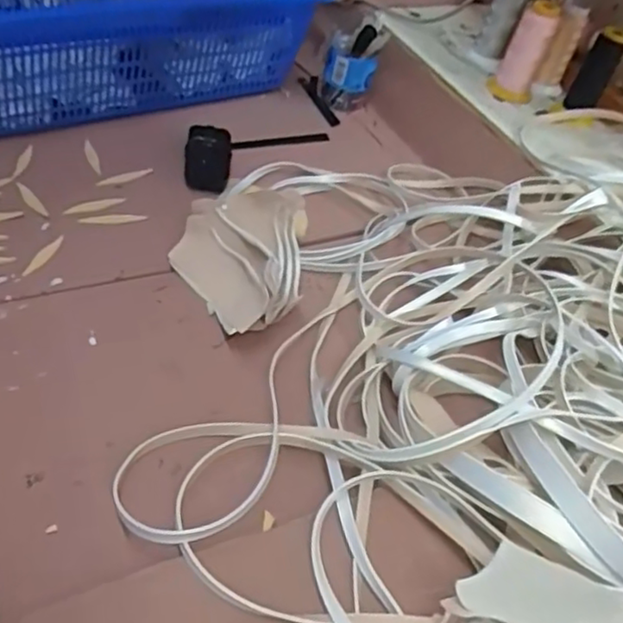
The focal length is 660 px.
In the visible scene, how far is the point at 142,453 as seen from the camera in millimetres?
513

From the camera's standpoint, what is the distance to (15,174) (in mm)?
716

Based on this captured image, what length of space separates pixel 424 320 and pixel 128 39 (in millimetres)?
481

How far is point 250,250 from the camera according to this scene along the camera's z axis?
0.64 meters

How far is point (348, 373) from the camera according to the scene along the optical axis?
0.59m

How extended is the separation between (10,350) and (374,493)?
0.33 metres

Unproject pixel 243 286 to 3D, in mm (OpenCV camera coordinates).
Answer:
(-67, -25, 650)

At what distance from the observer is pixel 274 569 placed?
17.88 inches

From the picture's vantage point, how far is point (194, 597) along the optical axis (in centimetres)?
43.0

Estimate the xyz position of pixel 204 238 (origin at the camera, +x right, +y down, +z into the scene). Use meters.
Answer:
(-0.107, -0.073, 0.651)

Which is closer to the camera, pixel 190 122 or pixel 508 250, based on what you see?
pixel 508 250

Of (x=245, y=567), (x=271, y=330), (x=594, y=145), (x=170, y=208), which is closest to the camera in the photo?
(x=245, y=567)

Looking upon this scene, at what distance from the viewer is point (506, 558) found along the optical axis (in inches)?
16.74

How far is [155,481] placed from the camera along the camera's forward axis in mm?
513

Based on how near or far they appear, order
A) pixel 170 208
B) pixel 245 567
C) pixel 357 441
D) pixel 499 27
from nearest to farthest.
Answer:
pixel 245 567
pixel 357 441
pixel 170 208
pixel 499 27

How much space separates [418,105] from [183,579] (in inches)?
27.45

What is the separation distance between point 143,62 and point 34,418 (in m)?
0.48

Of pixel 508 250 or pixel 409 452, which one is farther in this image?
pixel 508 250

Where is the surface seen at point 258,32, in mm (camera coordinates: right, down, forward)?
(-68, -358, 840)

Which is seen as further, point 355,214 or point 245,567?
point 355,214

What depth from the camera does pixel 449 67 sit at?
2.932 ft

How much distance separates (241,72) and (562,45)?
42.0cm

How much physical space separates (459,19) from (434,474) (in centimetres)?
74.0
